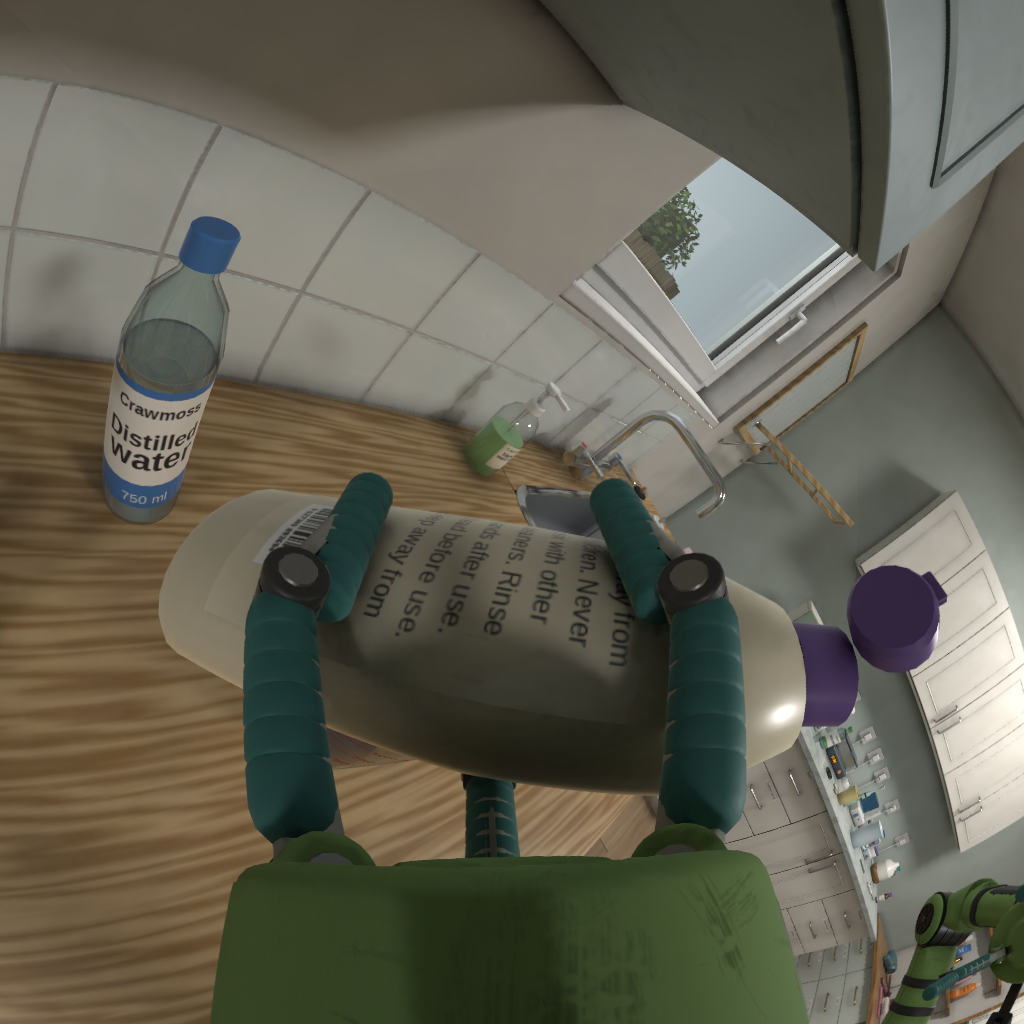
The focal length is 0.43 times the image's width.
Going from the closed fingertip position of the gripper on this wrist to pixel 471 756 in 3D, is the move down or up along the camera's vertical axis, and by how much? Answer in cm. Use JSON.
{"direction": "down", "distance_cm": 3.5}

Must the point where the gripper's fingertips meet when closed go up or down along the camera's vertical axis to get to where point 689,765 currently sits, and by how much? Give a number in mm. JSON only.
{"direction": "down", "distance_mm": 20}

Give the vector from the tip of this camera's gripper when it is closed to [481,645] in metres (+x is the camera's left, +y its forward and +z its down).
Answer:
(0.000, -0.039, 0.011)

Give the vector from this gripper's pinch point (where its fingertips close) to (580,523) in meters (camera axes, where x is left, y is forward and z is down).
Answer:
(-0.169, 0.910, 0.011)

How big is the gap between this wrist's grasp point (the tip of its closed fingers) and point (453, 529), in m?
0.017

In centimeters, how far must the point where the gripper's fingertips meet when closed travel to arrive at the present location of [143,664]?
26.9

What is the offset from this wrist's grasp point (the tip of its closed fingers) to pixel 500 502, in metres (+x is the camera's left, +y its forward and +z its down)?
(0.011, 0.521, -0.031)

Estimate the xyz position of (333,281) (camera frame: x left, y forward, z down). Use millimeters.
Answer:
(177, 371, -229)

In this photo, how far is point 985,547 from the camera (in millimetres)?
1231

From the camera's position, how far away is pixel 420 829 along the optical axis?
281mm

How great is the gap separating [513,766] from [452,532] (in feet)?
0.207

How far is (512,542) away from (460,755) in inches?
2.21

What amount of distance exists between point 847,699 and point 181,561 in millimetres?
195

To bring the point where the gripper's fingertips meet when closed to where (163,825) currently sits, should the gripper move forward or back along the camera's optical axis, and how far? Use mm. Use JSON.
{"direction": "forward", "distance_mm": 30}

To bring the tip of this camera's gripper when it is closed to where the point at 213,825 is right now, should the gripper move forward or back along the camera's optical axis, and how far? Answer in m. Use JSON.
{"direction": "forward", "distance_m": 0.054}

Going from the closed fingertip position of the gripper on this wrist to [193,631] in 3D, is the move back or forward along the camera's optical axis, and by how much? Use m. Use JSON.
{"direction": "back", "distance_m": 0.032}

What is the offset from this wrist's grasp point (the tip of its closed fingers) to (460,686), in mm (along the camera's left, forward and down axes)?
(4, -44, 19)

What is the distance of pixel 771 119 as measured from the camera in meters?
0.147

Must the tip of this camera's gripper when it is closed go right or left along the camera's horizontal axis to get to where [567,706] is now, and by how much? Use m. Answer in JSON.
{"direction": "right", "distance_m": 0.018}

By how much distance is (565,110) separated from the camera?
0.293 meters
